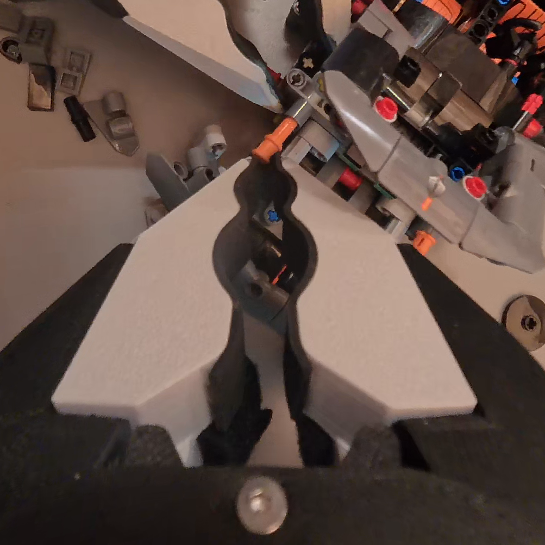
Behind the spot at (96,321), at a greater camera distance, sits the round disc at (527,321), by 4.8 inches.
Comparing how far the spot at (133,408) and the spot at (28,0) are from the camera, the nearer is the spot at (133,408).
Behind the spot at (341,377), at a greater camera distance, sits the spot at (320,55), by 2.6 inches.
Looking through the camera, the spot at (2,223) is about 5.9 inches away.
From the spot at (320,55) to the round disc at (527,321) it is 5.8 inches.
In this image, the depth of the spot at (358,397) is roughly 2.7 inches.
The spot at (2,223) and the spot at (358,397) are 5.4 inches apart.
